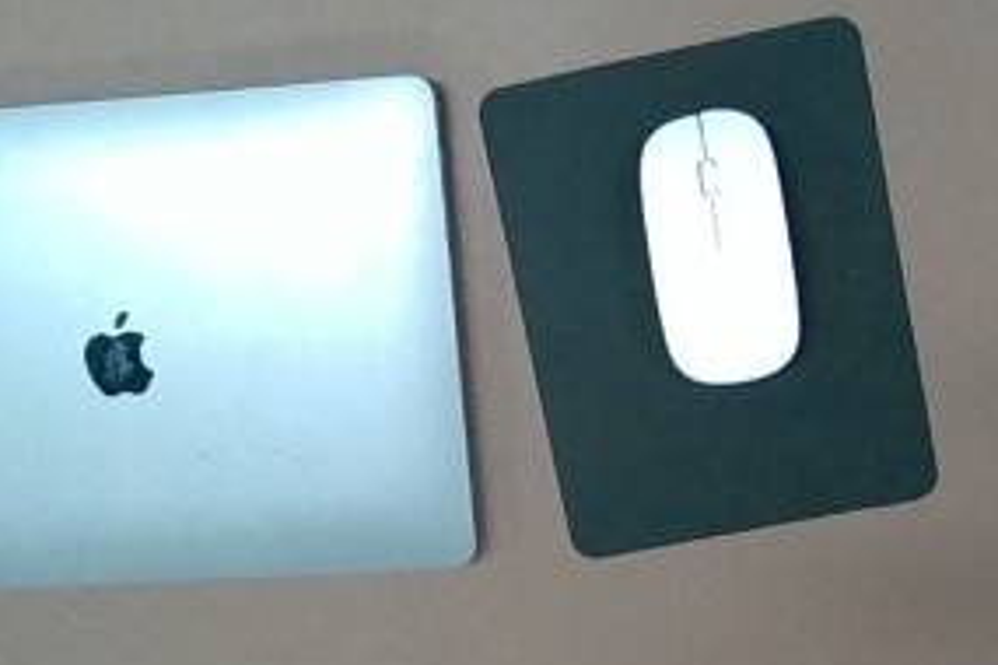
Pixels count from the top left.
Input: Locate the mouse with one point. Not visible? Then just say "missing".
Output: [723, 243]
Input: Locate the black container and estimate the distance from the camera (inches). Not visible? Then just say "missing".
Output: missing
